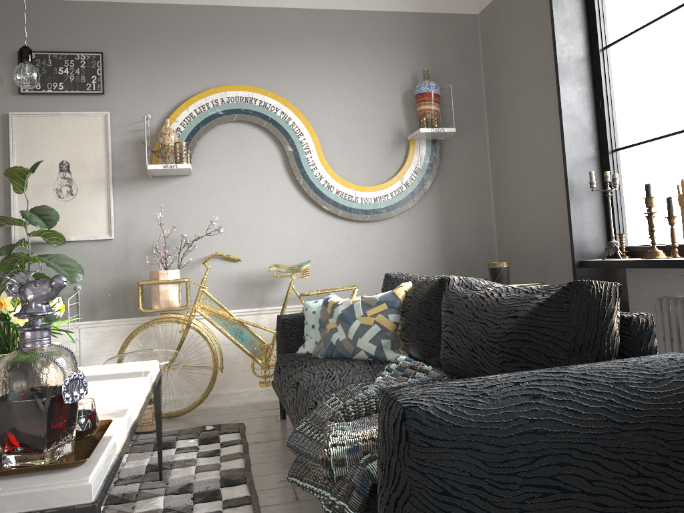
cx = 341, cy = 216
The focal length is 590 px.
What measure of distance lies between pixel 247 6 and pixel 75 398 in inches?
130

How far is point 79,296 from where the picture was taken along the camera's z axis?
3628 mm

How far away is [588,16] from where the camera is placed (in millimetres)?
3431

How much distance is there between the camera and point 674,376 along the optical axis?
55.7 inches

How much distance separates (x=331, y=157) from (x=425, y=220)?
2.61ft

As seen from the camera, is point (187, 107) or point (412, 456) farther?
point (187, 107)

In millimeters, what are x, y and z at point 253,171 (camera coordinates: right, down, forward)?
(-587, -297, 3922)

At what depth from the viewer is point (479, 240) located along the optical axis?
423 cm

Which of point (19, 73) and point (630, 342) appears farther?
point (19, 73)

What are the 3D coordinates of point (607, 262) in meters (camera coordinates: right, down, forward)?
(1.38, 0.24, 3.07)

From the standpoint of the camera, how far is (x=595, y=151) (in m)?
3.37

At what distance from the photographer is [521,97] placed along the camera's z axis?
3829mm

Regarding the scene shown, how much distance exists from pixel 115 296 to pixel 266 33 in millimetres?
1989

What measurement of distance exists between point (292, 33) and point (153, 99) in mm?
1036

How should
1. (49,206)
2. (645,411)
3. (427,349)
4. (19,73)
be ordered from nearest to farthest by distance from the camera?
1. (645,411)
2. (19,73)
3. (427,349)
4. (49,206)

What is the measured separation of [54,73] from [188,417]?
227 cm

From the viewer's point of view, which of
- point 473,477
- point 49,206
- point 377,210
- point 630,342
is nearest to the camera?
point 473,477

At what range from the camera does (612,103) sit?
3.34m

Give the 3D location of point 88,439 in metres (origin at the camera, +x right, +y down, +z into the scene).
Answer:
(-0.58, 0.51, 1.35)

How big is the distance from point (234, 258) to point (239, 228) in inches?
17.0

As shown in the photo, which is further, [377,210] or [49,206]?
[377,210]

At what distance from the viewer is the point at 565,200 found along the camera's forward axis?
3407 millimetres

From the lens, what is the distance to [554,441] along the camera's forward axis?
49.9 inches
